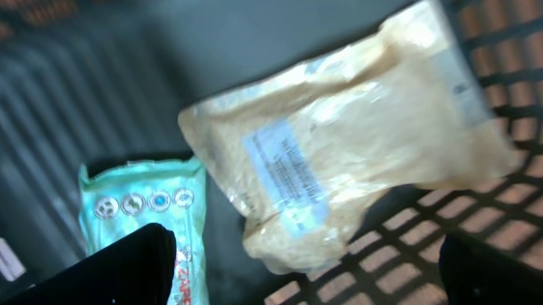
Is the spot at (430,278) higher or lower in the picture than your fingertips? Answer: Lower.
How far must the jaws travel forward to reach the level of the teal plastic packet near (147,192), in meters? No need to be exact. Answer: 0.10 m.
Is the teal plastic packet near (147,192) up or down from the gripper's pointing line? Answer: Down.
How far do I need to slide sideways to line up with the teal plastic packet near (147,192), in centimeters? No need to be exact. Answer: 10 cm to the left.
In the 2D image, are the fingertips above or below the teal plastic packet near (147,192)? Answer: Below.
